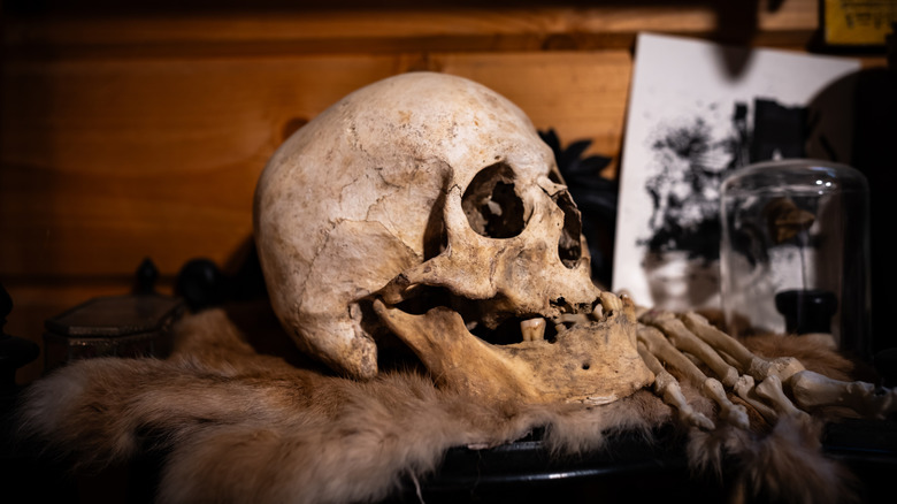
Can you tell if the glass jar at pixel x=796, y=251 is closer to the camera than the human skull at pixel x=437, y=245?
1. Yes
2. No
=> 2.
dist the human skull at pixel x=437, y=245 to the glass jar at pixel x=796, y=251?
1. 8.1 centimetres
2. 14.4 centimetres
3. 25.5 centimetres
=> 3.
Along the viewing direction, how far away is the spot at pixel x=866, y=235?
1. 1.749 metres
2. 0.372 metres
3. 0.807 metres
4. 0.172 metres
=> 2.
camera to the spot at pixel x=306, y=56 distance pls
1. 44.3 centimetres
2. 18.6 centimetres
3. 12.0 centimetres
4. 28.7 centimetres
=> 1.
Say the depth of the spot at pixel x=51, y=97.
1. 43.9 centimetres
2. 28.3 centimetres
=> 1.
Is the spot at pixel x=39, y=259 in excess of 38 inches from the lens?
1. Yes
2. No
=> 2.
